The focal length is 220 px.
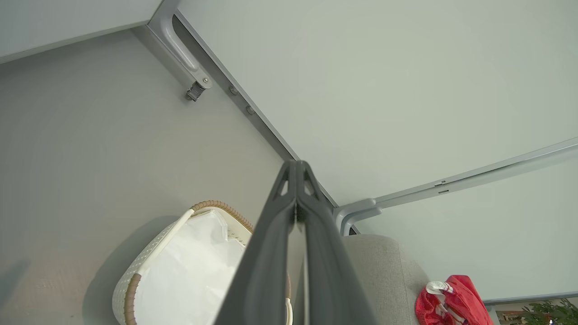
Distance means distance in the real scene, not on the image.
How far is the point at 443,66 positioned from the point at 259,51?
1.734ft

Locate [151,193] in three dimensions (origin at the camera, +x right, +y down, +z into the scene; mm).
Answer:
(-316, 53, 490)

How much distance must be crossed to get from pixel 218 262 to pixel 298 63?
1.954 feet

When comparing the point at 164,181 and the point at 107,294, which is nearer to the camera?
the point at 107,294

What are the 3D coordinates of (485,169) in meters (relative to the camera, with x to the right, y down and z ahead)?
(0.689, -0.003, 0.746)

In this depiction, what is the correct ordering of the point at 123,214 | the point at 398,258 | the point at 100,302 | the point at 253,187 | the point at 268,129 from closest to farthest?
1. the point at 100,302
2. the point at 123,214
3. the point at 398,258
4. the point at 253,187
5. the point at 268,129

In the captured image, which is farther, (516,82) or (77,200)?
(516,82)

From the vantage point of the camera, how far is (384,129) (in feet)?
2.43

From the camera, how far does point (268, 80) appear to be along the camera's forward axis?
721mm

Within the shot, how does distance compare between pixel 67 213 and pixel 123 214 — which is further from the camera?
pixel 123 214

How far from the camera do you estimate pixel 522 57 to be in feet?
1.69

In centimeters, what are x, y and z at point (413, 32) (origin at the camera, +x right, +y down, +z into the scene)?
(32.1, -35.9, 55.2)

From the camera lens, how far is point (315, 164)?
895 millimetres

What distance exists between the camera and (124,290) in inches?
11.85

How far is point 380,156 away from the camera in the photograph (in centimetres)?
80.7

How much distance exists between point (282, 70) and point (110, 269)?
2.179ft

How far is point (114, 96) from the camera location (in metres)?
0.50

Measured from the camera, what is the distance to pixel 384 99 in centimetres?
67.8

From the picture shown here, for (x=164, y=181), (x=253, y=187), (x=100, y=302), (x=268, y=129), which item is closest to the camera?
(x=100, y=302)

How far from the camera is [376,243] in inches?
27.21

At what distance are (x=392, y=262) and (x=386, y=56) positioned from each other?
0.59 m

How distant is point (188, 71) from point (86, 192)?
406 mm

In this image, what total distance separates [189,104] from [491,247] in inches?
54.82
